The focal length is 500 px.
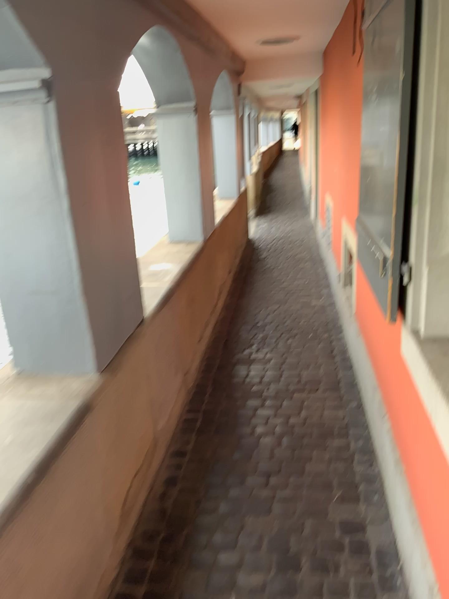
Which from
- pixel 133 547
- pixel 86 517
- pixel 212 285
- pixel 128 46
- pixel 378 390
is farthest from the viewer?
pixel 212 285

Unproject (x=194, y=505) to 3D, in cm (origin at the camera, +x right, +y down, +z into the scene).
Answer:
(-12, 88, 206)

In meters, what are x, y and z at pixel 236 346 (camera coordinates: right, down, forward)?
(0.09, 0.38, 3.55)

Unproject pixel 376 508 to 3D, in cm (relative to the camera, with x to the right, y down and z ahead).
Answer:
(60, 85, 197)

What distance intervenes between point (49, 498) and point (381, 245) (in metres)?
1.51

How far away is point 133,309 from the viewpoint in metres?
2.03

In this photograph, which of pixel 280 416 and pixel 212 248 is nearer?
pixel 280 416

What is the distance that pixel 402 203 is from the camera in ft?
5.39

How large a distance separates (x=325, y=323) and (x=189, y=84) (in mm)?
1982

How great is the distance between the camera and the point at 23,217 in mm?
1597

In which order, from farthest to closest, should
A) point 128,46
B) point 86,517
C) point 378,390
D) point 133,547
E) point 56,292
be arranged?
point 378,390 → point 128,46 → point 133,547 → point 56,292 → point 86,517

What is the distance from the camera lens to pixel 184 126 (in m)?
3.50

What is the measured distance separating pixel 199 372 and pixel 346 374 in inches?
36.0

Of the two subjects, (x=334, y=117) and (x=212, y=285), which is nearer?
(x=212, y=285)

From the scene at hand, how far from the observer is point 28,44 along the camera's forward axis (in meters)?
1.36

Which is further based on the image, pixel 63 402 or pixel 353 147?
pixel 353 147

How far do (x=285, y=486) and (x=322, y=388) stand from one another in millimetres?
869

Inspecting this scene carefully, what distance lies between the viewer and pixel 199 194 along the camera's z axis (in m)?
3.60

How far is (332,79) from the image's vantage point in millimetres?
4152

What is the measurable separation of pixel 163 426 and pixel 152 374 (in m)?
0.32

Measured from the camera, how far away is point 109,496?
1.69 m

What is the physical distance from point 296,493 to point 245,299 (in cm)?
253

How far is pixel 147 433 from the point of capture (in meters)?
2.09
